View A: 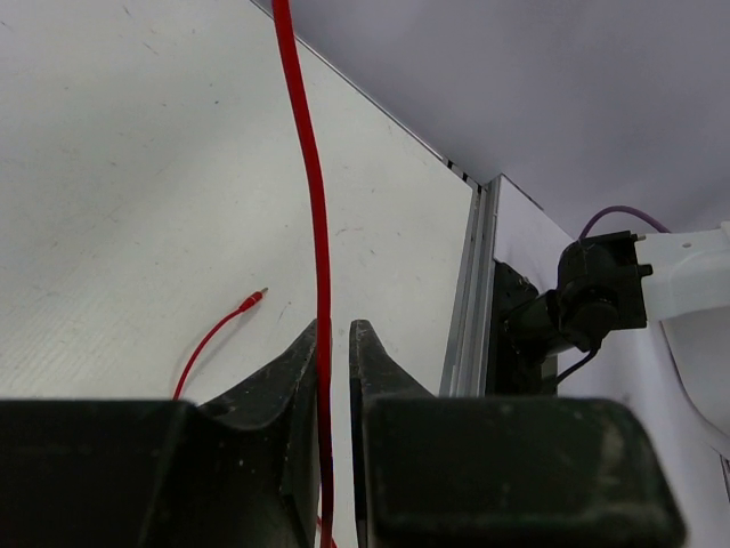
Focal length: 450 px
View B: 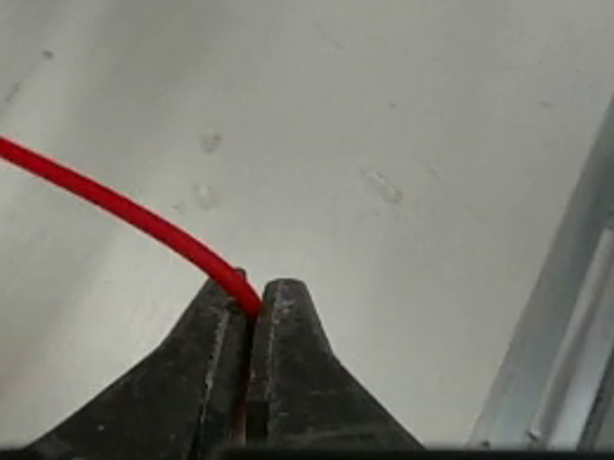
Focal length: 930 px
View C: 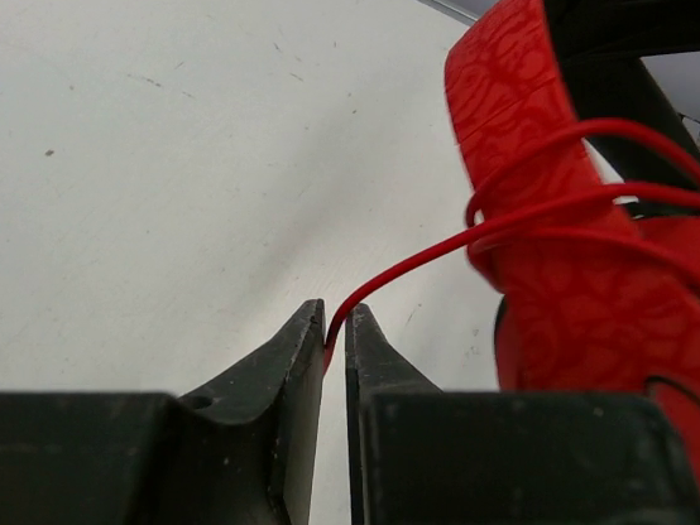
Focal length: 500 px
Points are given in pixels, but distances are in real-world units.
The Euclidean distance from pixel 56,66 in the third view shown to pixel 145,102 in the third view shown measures 3.6 inches.
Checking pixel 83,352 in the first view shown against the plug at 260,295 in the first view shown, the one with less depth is pixel 83,352 in the first view shown.
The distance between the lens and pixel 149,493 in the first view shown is 1.3 inches.
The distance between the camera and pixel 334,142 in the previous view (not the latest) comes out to 10.5 inches.
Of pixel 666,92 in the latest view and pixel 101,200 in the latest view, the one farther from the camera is pixel 666,92 in the latest view.
